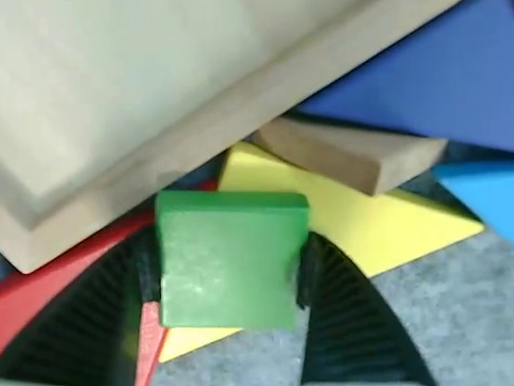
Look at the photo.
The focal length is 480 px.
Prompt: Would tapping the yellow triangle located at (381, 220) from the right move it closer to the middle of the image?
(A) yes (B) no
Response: A

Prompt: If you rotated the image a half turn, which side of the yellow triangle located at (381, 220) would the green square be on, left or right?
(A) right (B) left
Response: A

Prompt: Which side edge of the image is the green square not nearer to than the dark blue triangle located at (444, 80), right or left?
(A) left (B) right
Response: B

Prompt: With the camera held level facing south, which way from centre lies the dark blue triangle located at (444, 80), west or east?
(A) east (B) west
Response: B

